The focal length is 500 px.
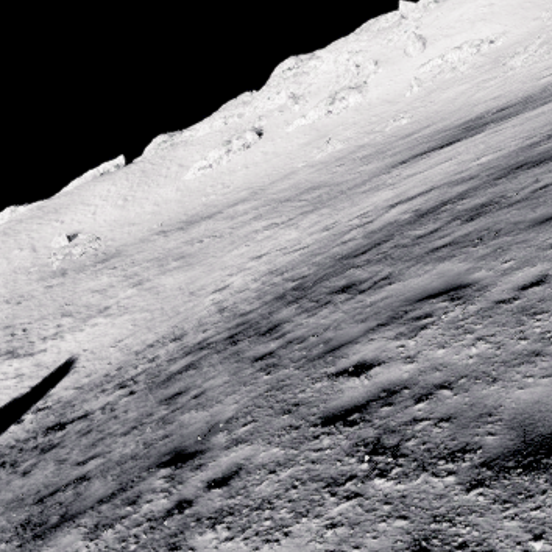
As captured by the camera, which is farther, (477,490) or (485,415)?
(485,415)

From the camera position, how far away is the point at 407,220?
1481cm

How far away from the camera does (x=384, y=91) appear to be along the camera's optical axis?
64.2 m

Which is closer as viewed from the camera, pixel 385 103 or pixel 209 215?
pixel 209 215

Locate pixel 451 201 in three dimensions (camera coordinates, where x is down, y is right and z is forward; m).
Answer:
(-2.05, 4.95, 13.75)

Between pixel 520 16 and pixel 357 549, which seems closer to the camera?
pixel 357 549

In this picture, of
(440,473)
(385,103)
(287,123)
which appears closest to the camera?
(440,473)

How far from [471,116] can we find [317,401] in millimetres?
41187

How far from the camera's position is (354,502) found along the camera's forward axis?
345 centimetres

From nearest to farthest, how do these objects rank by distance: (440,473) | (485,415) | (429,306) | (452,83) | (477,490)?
1. (477,490)
2. (440,473)
3. (485,415)
4. (429,306)
5. (452,83)

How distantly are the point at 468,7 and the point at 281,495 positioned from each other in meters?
77.8

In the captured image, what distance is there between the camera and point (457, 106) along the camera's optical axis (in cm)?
4871

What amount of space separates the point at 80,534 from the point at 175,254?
38.2m

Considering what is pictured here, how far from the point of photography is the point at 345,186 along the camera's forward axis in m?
34.6

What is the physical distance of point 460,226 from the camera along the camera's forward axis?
35.5 ft

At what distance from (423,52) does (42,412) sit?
6238 cm

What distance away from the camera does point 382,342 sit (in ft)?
20.6

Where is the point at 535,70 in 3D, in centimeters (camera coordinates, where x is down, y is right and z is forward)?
(-1854, 2374, 4479)

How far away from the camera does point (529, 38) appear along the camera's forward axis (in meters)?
53.1

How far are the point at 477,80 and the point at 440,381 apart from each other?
55836 millimetres

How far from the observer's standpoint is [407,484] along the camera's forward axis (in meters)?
3.36

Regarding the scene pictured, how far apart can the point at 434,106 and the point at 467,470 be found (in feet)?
182

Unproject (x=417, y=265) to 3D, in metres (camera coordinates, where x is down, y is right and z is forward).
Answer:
(-0.17, 2.67, 9.16)
